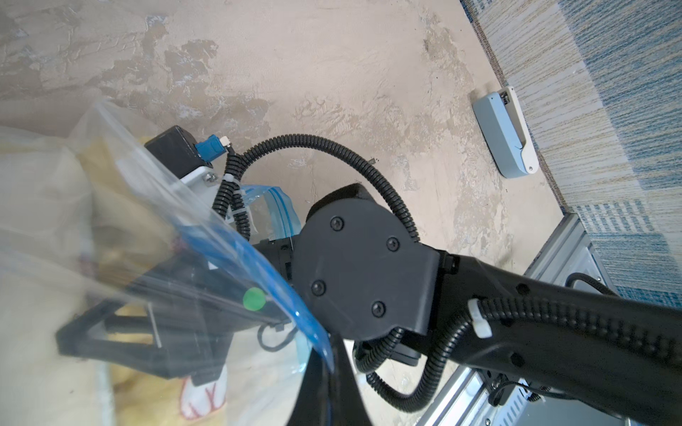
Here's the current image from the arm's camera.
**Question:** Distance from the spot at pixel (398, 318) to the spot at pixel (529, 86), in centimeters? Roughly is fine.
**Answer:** 62 cm

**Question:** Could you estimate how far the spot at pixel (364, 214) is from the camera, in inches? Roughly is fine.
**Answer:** 4 in

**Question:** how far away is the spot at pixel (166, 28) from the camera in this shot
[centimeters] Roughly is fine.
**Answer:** 26 cm

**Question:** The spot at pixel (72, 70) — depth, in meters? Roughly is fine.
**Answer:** 0.23 m

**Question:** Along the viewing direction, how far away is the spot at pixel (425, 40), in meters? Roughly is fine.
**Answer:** 0.41 m

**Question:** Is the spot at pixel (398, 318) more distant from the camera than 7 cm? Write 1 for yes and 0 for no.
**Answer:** 1

